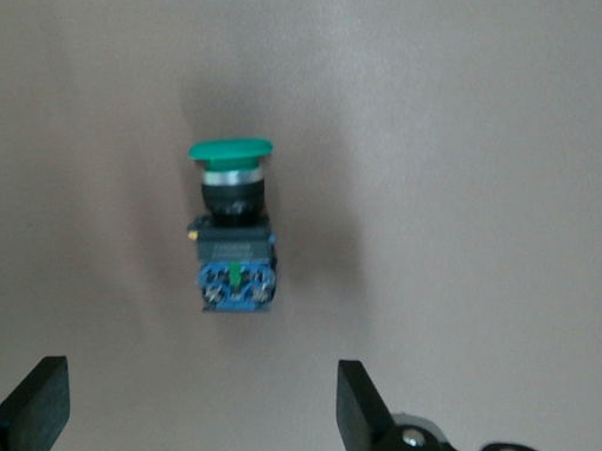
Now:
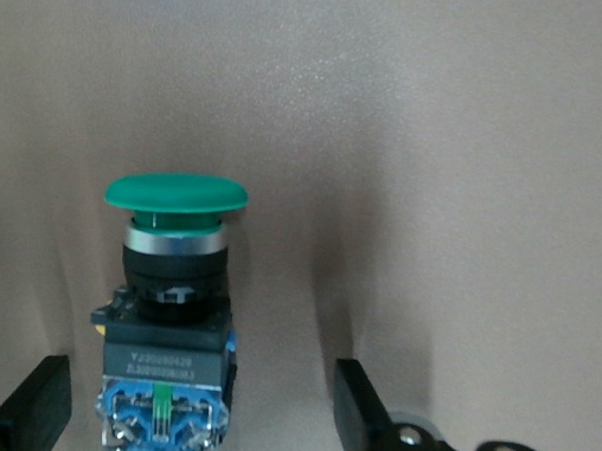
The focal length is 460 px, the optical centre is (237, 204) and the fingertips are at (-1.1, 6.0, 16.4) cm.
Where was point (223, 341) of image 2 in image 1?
[267, 234]
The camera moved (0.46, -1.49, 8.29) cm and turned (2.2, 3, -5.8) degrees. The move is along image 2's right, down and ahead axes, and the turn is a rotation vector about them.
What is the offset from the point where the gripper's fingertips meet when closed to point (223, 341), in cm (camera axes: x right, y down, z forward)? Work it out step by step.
In image 1: (267, 234)
Lens distortion: small
Corrected for the turn = (267, 234) rotated by (-2.2, -3, 5.8) degrees = (239, 253)
Shift in y = 253 - 341 = -88 px
Pixels from centre = 253 - 204 = 49 px
Depth = (focal length · move down - pixels from centre · move ahead) / shift = (460 · (-1.49) - 49 · 8.29) / (-88) = (-685.4 - 406.21) / (-88) = -1091.61 / (-88) = 12.4 cm
Right of the camera = (x - centre x) · depth / focal length = (223 - 237) · 12.4 / 460 = -0.4 cm
Down from the camera = (y - centre y) · depth / focal length = (341 - 204) · 12.4 / 460 = 3.7 cm
From the fingertips = (right, down, depth) - fingertips = (-0.4, 3.7, 12.4) - (-1.1, 6.0, 16.4) = (0.7, -2.3, -4.0) cm
Between the fingers? no
